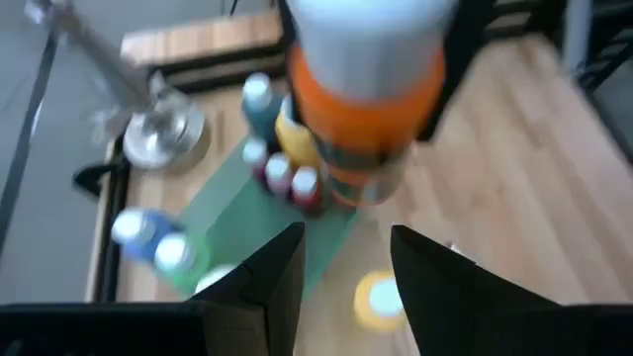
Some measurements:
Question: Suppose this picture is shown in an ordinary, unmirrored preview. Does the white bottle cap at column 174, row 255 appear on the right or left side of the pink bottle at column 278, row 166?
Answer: left

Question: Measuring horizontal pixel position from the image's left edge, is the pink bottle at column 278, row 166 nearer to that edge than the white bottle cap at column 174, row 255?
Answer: no

